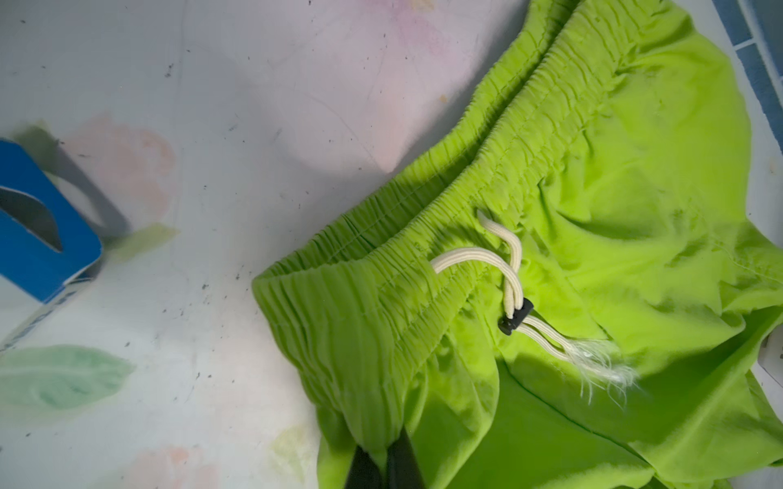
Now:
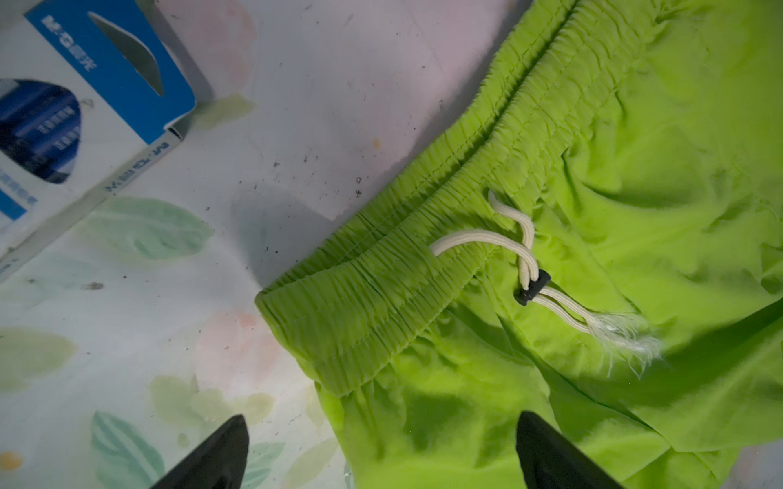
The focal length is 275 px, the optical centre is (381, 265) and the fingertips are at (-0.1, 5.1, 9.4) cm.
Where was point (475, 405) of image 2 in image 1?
out of view
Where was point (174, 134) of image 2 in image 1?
[80, 282]
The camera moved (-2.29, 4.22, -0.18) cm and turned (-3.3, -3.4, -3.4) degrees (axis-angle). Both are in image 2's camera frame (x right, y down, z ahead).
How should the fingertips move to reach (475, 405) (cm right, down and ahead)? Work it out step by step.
In image 1: out of view, so can't triangulate
Estimated depth ≈ 16.0 cm
Right of the camera ≈ 5.5 cm
Down from the camera ≈ 7.5 cm
From the fingertips = (right, down, depth) - fingertips = (5.5, 7.5, 16.0) - (-0.1, 5.1, 9.4) = (5.6, 2.4, 6.6) cm
Between the fingers? no
